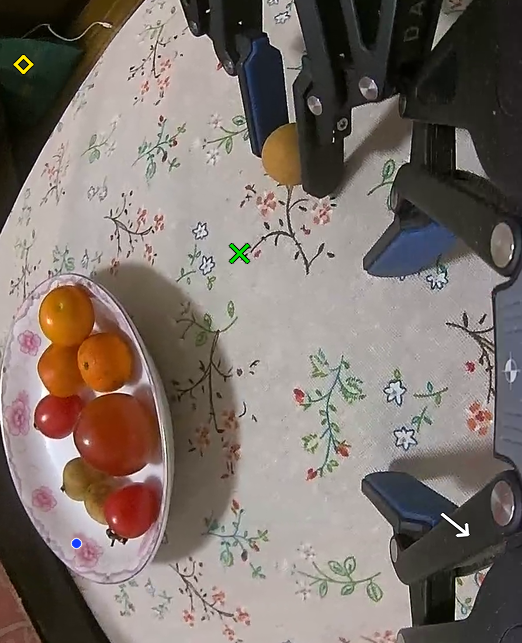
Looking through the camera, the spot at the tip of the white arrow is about 7 centimeters away.
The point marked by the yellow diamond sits 80 centimeters from the camera.
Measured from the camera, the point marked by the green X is 21 centimeters away.
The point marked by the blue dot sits 24 centimeters from the camera.
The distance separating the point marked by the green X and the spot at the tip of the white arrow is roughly 16 centimeters.
